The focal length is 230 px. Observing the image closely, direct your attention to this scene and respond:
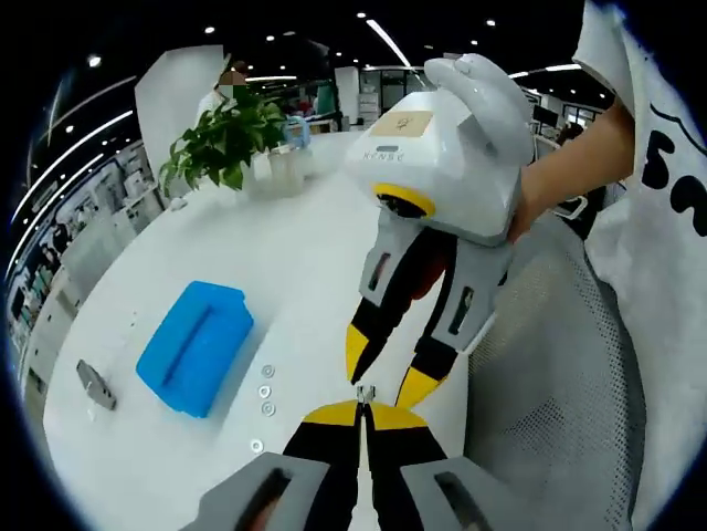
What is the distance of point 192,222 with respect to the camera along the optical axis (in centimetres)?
55.6

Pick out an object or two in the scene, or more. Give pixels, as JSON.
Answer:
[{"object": "white shirt", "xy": [675, 167]}]

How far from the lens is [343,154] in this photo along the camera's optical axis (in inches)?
34.04

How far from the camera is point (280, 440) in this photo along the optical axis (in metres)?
0.19

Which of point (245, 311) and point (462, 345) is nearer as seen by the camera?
point (462, 345)

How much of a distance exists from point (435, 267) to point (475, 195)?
95 millimetres

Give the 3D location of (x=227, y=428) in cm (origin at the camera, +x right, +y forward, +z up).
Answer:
(-15.7, 19.3, -16.1)

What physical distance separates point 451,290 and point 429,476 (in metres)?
0.09

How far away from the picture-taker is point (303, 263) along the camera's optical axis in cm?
37.6

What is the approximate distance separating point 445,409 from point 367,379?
90 mm

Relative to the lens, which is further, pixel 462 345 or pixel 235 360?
pixel 235 360

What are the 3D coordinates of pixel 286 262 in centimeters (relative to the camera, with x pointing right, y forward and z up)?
(-13.5, 38.2, 3.9)

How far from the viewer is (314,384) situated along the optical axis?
236 millimetres

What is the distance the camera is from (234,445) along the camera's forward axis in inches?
7.09

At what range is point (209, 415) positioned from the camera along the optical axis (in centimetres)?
20.1

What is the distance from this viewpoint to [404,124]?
0.07 meters

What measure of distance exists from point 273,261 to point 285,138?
0.45 meters

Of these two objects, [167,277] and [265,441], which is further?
[167,277]
